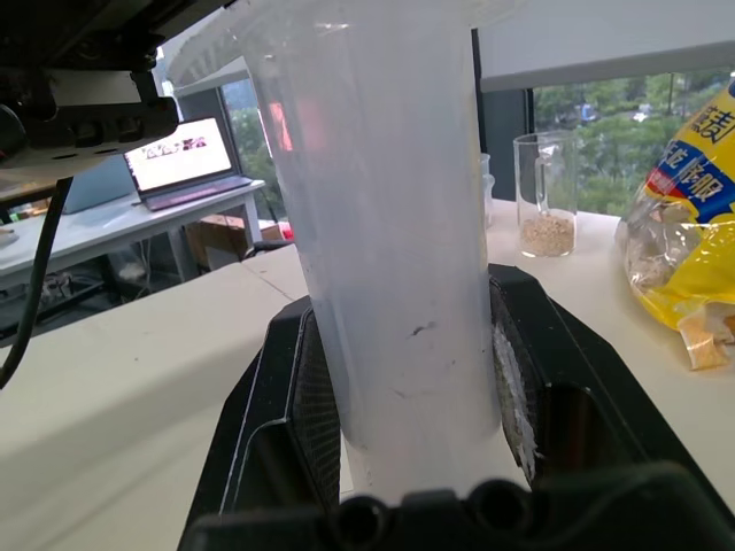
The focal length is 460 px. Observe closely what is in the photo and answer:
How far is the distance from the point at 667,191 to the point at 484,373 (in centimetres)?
31.7

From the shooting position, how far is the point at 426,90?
0.064 meters

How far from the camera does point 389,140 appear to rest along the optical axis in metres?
0.065

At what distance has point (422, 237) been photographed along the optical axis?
7.0 centimetres

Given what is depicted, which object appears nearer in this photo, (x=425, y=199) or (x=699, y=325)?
(x=425, y=199)

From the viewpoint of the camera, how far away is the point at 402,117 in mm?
64

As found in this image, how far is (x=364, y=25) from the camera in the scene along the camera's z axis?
2.36 inches

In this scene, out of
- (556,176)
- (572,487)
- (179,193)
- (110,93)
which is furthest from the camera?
(179,193)

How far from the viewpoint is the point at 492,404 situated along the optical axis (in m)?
0.082

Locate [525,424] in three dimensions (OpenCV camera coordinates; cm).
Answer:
(2.4, 2.2, 6.6)

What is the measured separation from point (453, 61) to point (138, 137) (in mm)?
113

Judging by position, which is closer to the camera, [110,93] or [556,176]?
[110,93]

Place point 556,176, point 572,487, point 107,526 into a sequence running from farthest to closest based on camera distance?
point 556,176 → point 107,526 → point 572,487

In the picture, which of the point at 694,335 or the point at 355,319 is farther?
the point at 694,335

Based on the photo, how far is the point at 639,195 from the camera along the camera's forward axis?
35.9 cm

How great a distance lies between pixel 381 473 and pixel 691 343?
0.291 meters

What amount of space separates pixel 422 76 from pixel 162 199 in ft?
4.293

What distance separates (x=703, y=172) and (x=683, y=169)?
0.052ft

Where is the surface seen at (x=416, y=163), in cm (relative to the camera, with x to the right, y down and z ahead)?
(0.8, -1.6, 6.7)

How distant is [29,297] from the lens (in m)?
0.176

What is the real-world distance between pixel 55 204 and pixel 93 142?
51 millimetres

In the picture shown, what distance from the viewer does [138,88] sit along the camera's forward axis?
0.139 m

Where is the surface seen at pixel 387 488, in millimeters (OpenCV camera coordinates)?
(5, 40, 85)
